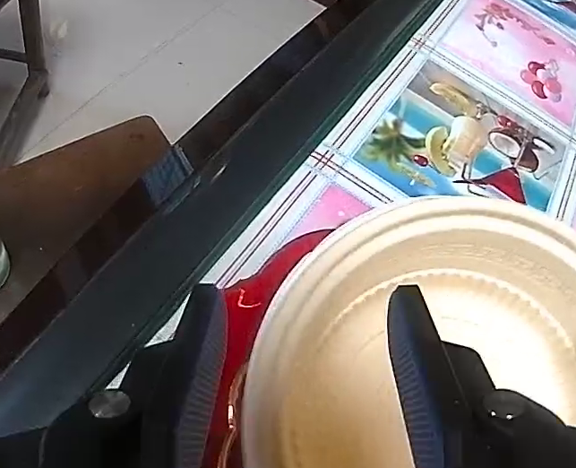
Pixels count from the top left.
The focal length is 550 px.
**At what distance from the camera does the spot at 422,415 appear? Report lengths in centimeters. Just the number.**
8.9

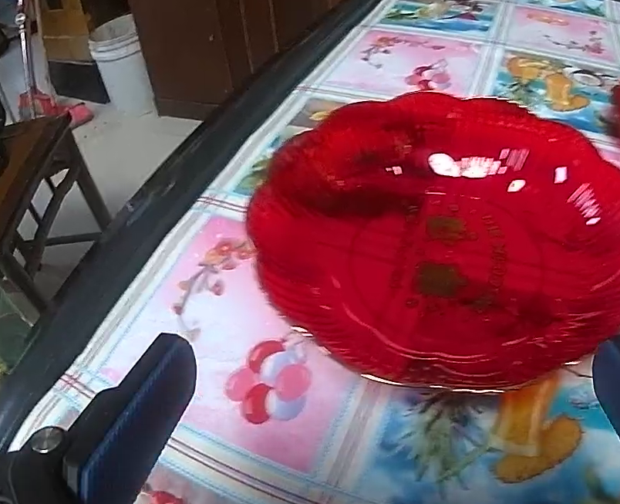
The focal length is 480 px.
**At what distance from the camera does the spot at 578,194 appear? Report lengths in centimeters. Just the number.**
23.6

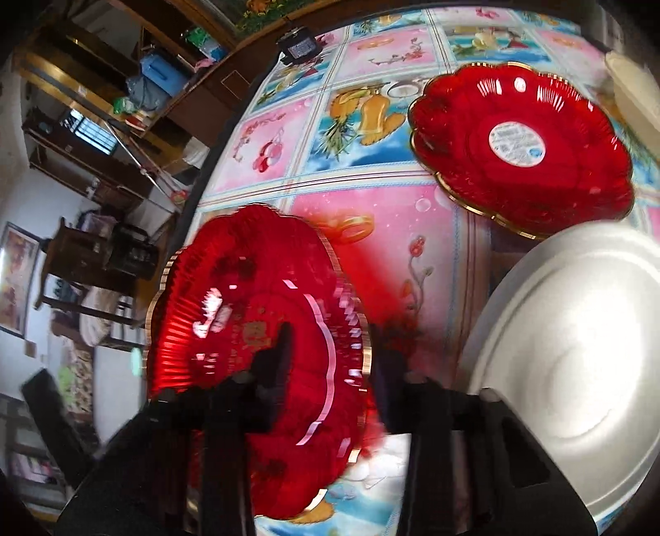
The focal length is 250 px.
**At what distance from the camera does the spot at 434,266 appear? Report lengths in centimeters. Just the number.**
13.0

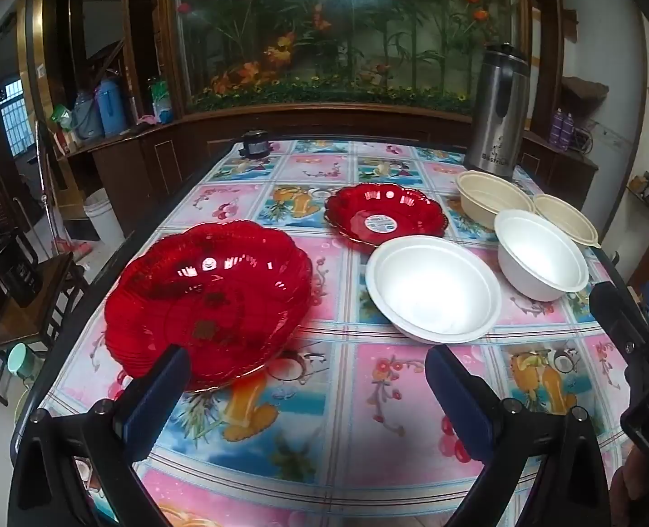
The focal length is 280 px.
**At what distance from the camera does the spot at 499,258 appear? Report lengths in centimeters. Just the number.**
28.8

